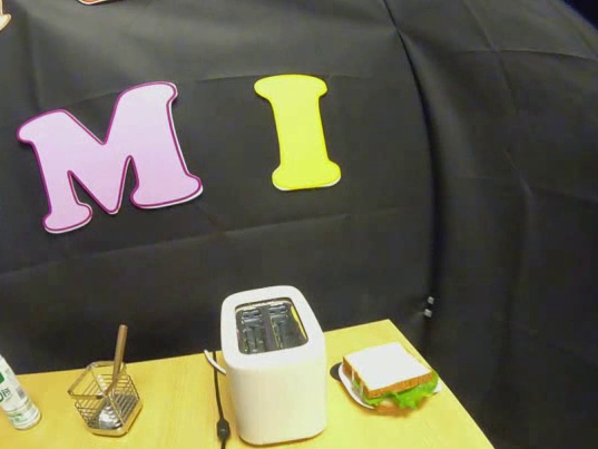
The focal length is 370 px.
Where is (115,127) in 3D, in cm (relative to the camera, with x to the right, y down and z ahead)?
(-36.6, -25.6, 67.0)

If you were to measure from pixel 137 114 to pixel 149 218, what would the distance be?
26.7 centimetres

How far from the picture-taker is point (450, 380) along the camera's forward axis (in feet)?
2.79

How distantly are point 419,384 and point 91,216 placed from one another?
2.338ft

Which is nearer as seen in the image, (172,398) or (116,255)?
(172,398)

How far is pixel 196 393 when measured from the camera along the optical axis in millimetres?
512

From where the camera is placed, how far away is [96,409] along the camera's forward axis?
39.0cm

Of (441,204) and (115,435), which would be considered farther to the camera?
(441,204)

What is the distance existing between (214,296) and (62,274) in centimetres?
35.7

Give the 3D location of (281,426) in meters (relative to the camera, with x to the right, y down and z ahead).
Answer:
(-0.007, 0.272, 0.369)

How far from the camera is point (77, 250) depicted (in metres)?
0.67

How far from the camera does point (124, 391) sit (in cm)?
44.4

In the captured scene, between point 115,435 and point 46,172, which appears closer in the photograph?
point 115,435

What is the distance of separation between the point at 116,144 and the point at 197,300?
437mm

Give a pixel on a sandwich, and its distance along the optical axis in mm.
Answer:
(389, 374), 443 mm

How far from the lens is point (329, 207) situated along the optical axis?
2.718 feet

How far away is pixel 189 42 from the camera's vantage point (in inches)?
27.63

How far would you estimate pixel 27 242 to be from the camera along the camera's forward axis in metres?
0.63
